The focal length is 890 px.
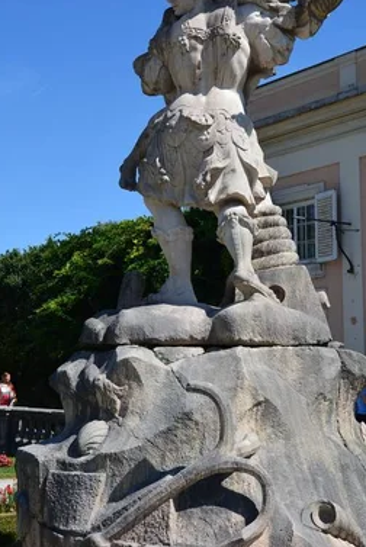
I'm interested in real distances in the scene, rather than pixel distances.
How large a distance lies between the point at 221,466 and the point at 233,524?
0.27m

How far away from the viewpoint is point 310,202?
21.2 meters

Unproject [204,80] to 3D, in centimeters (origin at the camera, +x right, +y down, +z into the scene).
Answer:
(14, -128, 580)

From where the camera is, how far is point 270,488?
4.21 m

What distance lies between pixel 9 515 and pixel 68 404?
283 cm

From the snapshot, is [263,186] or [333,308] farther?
[333,308]

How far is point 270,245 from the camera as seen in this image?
18.9 ft

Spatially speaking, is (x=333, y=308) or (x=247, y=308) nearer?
(x=247, y=308)

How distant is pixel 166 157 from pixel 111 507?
2.26 m

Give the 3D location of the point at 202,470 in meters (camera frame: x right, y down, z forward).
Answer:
(0.09, 0.92, 4.24)

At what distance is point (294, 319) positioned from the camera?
4985 mm

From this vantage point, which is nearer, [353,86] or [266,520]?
[266,520]

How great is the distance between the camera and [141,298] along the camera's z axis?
588 cm

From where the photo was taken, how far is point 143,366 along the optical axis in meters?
4.71

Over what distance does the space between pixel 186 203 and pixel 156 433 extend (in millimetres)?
1649

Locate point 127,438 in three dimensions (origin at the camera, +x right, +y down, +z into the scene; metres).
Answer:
(-0.29, 0.84, 4.62)

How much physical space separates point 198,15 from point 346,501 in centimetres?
326

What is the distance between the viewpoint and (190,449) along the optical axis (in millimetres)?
4513

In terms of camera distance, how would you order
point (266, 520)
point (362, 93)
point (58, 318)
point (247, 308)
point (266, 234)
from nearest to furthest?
point (266, 520), point (247, 308), point (266, 234), point (362, 93), point (58, 318)

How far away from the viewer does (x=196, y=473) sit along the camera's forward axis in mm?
4243

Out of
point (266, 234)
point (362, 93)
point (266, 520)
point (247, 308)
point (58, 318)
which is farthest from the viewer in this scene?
point (58, 318)

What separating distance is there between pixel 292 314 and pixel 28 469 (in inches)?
65.7

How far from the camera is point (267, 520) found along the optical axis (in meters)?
4.16
